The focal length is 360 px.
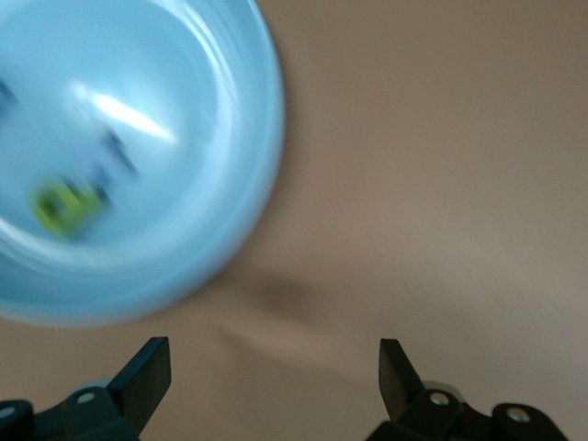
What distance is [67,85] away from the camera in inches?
6.86

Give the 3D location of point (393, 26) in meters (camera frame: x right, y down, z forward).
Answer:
(0.051, -0.103, 0.184)

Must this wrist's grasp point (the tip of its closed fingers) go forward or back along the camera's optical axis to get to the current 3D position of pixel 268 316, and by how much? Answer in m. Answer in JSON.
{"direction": "forward", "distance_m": 0.025}

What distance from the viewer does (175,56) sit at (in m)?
0.174

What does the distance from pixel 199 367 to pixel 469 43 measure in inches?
8.81

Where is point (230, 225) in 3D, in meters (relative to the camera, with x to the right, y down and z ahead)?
(-0.031, 0.001, 0.168)

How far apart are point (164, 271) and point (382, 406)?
13.6 cm

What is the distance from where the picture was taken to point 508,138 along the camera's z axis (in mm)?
190

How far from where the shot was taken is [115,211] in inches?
6.89

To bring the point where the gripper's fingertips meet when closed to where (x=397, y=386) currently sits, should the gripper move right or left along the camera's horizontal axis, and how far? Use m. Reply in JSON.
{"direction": "right", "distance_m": 0.045}

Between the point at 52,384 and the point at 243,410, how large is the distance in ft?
0.332

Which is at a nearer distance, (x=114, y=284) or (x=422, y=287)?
(x=114, y=284)

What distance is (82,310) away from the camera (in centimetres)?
16.5

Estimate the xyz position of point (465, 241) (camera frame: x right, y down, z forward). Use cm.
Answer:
(9.1, 0.9, 19.1)

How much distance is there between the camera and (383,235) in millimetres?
189

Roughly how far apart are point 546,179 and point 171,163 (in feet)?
0.650

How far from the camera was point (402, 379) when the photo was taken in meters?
0.117

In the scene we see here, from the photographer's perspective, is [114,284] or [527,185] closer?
[114,284]

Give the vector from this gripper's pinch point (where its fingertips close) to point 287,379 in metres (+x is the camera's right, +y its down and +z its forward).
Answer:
(0.005, 0.021, 0.027)

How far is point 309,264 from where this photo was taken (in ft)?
0.618

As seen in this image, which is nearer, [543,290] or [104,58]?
[104,58]

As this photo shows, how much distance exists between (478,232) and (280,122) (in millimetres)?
121

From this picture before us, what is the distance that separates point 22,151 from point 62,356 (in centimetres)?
10.7

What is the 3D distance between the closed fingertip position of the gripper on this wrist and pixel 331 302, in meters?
0.044

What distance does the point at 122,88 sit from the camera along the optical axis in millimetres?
175
